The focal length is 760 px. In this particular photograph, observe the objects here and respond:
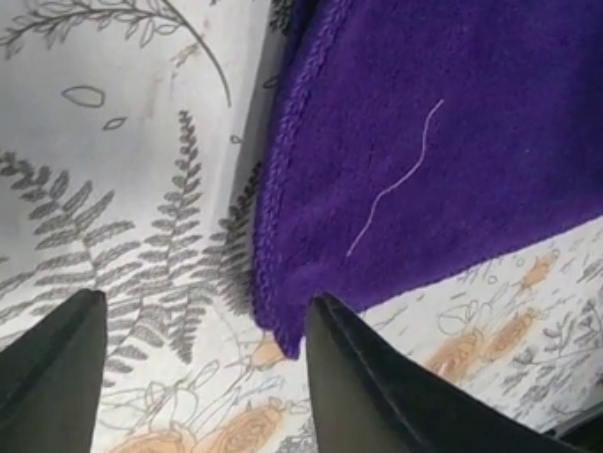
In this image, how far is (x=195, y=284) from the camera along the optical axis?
182 mm

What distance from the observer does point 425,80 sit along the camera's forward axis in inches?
7.05

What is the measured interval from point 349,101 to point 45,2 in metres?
0.071

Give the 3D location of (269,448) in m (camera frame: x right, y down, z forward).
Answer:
(-0.012, 0.076, 0.262)

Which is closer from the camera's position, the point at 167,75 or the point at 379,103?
the point at 167,75

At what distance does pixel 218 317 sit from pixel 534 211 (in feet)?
0.392

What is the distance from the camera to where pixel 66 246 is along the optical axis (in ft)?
0.488

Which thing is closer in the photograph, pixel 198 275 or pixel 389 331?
pixel 198 275

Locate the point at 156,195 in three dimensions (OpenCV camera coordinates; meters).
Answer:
(-0.031, -0.006, 0.157)

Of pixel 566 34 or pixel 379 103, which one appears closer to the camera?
pixel 379 103

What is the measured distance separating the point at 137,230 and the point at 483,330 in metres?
0.197

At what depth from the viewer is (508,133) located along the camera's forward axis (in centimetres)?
22.0

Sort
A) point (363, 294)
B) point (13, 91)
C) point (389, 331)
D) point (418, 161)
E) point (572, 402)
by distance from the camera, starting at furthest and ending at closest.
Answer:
point (572, 402), point (389, 331), point (363, 294), point (418, 161), point (13, 91)

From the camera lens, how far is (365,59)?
160mm

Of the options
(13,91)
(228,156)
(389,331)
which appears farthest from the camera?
(389,331)

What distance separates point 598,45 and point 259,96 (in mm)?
114

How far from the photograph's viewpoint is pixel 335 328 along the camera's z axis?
4.66 inches

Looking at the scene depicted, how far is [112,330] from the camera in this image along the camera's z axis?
0.567 feet

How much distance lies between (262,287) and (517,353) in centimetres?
21.4

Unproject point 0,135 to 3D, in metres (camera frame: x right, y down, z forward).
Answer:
(-0.051, -0.016, 0.125)

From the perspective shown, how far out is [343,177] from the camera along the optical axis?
180mm

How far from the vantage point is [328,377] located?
11.4cm
